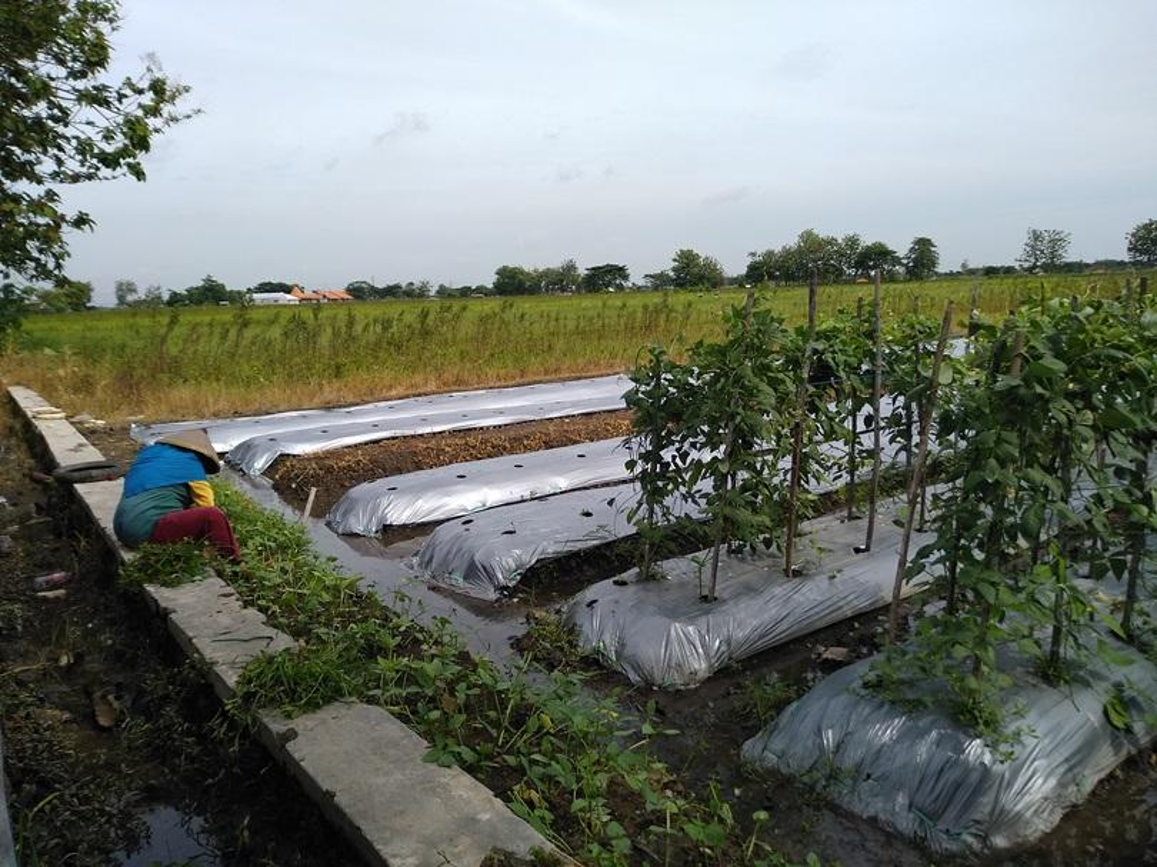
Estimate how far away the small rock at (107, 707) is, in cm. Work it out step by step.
Edge pixels: (105, 689), (105, 729)
Real size ~ 17.8 cm
Size in the image = 729 - 689 = 40 px
Focal length ~ 780 px
Depth = focal length * real size / size in the image = 780 * 17.8 / 40 = 347.1 cm
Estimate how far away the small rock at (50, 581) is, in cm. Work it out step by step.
Edge pixels: (33, 585), (71, 578)
Real size ~ 25.1 cm
Size in the image = sqrt((71 - 33)**2 + (585 - 578)**2) = 39 px
Depth = focal length * real size / size in the image = 780 * 25.1 / 39 = 502.0 cm
